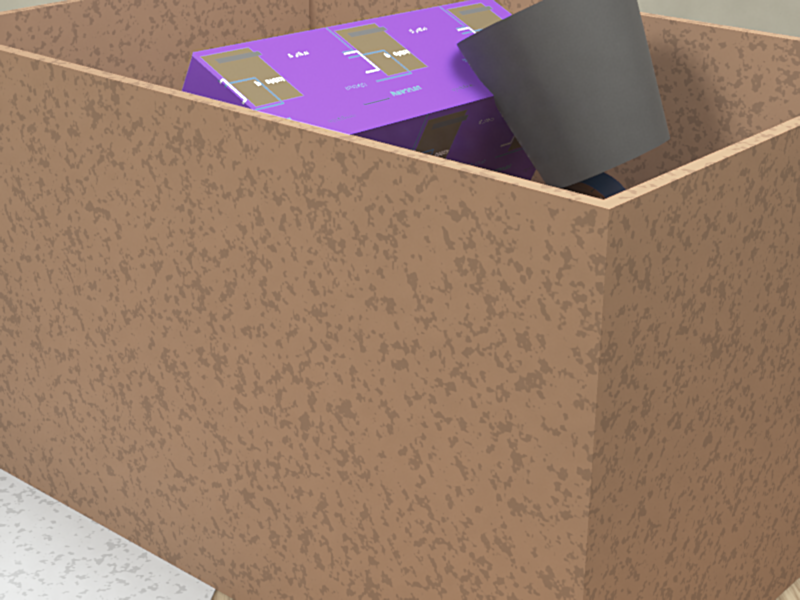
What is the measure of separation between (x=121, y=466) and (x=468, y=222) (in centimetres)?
25.5

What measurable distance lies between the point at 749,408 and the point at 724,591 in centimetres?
8.1

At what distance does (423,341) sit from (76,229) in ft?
0.643

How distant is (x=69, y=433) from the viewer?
2.211 feet

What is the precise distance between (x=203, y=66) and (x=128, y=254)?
8.6 centimetres

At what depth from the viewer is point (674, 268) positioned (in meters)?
0.475

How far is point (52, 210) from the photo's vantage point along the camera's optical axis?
2.065 ft

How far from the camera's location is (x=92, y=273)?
0.623 metres

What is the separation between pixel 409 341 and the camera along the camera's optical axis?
1.660 ft

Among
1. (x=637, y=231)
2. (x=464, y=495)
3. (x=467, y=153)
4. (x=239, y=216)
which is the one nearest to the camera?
(x=637, y=231)

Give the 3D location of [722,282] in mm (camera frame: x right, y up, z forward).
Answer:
(113, 6, 505)

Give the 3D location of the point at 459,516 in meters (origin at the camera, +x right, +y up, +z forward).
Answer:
(0.021, -0.078, 0.515)

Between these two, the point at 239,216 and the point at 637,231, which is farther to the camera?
the point at 239,216

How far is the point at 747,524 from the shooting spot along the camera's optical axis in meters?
0.580

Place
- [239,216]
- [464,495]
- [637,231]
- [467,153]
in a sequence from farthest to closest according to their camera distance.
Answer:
[467,153] > [239,216] > [464,495] > [637,231]

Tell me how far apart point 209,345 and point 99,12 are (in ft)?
0.770

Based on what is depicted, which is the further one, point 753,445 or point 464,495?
point 753,445

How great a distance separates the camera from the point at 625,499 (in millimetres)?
491

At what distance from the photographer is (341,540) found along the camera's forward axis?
0.563 metres

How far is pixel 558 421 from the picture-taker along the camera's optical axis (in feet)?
1.544

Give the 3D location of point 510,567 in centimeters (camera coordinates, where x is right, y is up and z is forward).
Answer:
(3.9, -9.4, 50.5)

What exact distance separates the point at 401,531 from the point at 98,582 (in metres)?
0.170
